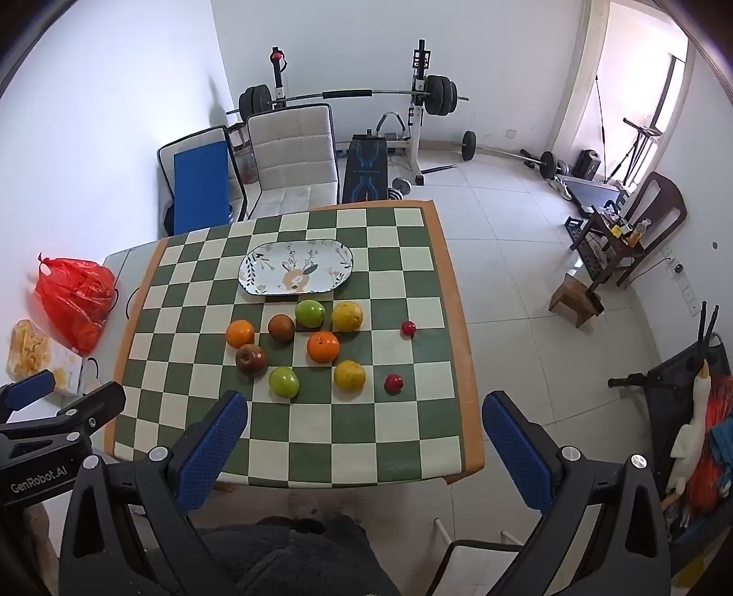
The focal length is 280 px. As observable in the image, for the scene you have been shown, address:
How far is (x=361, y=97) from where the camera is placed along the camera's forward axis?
1.772 m

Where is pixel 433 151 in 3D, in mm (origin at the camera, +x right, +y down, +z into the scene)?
(647, -1489, 2269)

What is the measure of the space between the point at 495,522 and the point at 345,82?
9.515 ft

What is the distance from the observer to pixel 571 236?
1.738m

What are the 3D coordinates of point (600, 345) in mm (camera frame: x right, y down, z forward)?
(1463, 213, 1285)

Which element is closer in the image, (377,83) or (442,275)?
(442,275)

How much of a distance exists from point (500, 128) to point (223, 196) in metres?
2.446

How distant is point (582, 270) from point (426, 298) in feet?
5.753

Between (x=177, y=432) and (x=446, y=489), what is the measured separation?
40.90 inches

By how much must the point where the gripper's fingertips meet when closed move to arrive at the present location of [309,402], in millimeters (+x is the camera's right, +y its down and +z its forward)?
(-103, 135, 380)

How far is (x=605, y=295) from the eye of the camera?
1.464 metres

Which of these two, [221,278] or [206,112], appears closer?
[221,278]

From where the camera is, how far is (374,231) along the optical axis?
721 mm

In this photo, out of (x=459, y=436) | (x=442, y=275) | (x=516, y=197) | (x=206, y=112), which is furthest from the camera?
(x=516, y=197)

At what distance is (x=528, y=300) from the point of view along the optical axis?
1448 millimetres

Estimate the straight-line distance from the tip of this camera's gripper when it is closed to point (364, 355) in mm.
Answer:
429

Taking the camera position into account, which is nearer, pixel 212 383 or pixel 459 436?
pixel 459 436

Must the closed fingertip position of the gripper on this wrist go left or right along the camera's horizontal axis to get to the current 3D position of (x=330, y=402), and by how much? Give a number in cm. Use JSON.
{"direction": "left", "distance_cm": 6.5}

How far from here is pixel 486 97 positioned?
174.9cm

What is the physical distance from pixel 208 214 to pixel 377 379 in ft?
3.611

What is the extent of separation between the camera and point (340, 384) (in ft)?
1.626

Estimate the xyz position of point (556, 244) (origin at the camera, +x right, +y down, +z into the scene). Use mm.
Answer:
(1416, -492, 1689)

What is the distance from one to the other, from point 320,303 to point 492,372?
1.009m

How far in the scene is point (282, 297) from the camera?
2.050 ft

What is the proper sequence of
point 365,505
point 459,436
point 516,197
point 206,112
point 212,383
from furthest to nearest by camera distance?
point 516,197, point 206,112, point 365,505, point 212,383, point 459,436

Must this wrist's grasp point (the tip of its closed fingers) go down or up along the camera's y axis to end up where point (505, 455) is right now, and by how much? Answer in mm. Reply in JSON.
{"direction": "down", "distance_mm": 18}

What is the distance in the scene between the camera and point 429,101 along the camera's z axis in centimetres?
153.7
